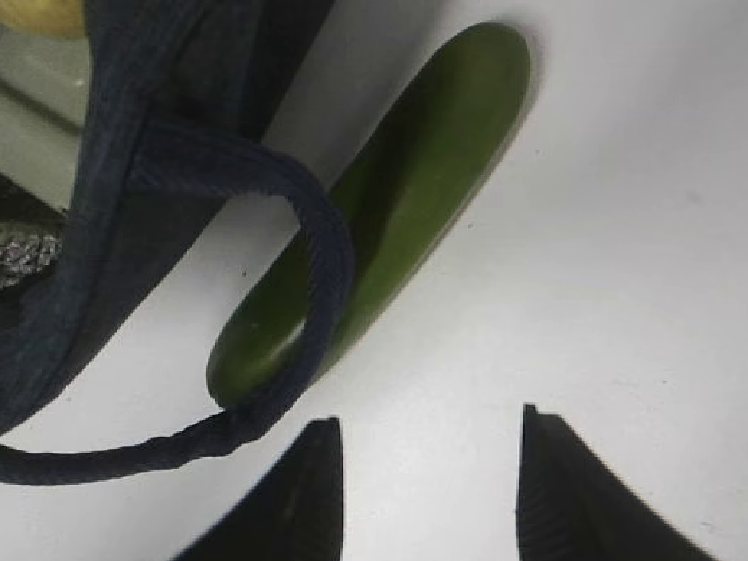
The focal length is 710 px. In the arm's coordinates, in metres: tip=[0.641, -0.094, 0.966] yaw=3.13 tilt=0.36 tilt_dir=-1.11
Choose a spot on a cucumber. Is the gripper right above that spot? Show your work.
Cucumber: pixel (404, 186)
Spot straight below the gripper: (490, 337)
Error right in the image ≈ -0.028 m
Error up in the image ≈ 0.057 m
Image right, in the arm's axes = (cos(yaw), sin(yaw)) = (cos(3.13), sin(3.13)) = (-1.000, 0.012)
Image up, in the arm's axes = (-sin(yaw), cos(yaw)) = (-0.012, -1.000)
Move = error right * image right + error up * image up = -0.028 * (-1.000, 0.012) + 0.057 * (-0.012, -1.000) = (0.027, -0.057) m
Target = tip + move = (0.641, -0.094) + (0.027, -0.057) = (0.668, -0.151) m
Length of the move = sqrt(0.027^2 + (-0.057)^2) = 0.063 m
Lined up (within 0.02 m)? 0.063 >= 0.02, so no
